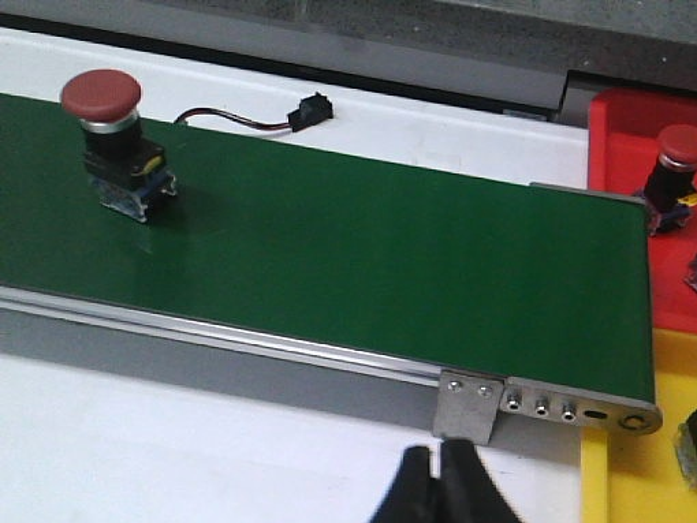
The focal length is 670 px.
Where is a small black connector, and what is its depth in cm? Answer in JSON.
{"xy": [315, 109], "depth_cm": 55.9}
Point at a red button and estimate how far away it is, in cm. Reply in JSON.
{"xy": [99, 96], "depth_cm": 33.4}
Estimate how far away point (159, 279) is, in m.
0.362
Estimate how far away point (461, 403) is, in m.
0.360
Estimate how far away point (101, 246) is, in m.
0.372
